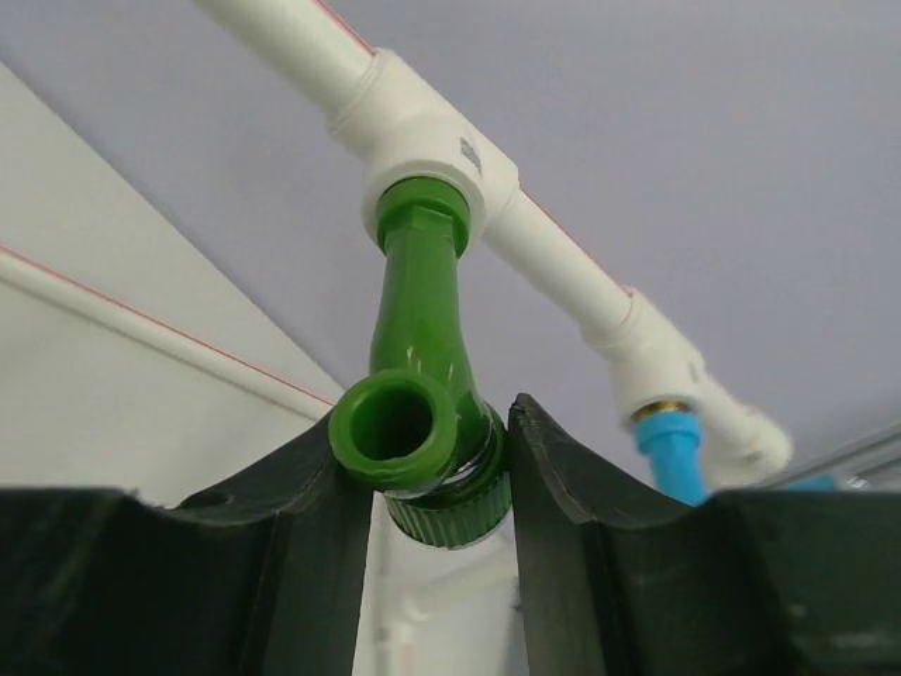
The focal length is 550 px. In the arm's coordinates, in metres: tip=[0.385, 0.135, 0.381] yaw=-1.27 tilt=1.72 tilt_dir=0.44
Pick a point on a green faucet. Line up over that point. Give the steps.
Green faucet: at (414, 430)
Where the gripper would land: below the picture
Offset right in the picture ≈ -0.020 m
Offset up in the picture ≈ -0.030 m (measured parallel to the ground, though from here the point appears above the landing spot)
Picture right, in the arm's axes = (cos(yaw), sin(yaw)) = (cos(-1.27), sin(-1.27)) = (0.296, -0.955)
Picture up, in the arm's axes = (-sin(yaw), cos(yaw)) = (0.955, 0.296)
Move = offset right × picture right + offset up × picture up = -0.020 × (0.296, -0.955) + (-0.030) × (0.955, 0.296) = (-0.035, 0.010) m
Target = tip + move = (0.385, 0.135) + (-0.035, 0.010) = (0.350, 0.145) m
Distance to move = √((-0.035)² + 0.010²) = 0.036 m
Lined up before the move (within 0.02 m)? 0.036 ≥ 0.02, so no
